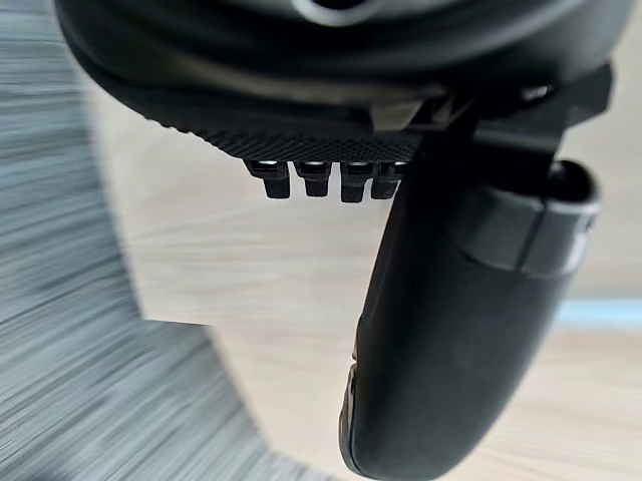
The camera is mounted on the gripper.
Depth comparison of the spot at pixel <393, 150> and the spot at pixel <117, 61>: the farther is the spot at pixel <393, 150>.
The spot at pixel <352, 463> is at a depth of 72 mm.
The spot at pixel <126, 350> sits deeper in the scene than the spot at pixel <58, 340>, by 78 mm.
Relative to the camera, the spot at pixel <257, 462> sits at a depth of 752 mm.
